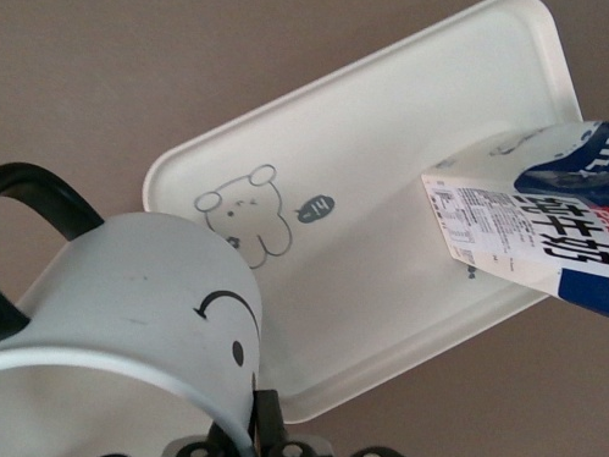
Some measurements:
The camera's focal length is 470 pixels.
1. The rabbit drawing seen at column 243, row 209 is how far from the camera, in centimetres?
32.7 centimetres.
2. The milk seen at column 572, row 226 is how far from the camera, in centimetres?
23.0 centimetres.
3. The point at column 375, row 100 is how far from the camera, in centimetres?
33.1 centimetres.
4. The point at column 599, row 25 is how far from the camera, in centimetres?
35.5 centimetres.
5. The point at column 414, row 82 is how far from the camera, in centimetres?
33.4 centimetres.
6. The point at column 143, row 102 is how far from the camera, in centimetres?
30.5 centimetres.
